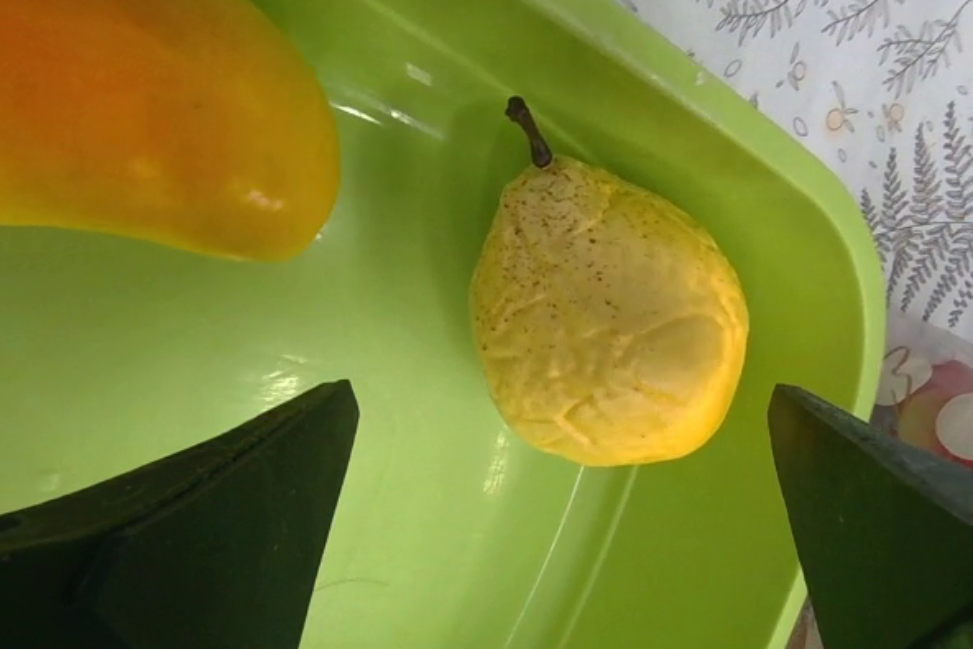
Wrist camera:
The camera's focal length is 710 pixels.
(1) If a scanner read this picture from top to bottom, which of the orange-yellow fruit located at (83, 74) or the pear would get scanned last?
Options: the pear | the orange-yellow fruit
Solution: the pear
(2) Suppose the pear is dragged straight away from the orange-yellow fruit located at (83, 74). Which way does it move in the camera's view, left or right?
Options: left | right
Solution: right
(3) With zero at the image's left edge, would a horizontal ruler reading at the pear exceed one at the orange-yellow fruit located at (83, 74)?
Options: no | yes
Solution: yes
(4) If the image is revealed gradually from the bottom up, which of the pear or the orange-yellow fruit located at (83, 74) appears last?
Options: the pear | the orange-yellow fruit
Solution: the orange-yellow fruit
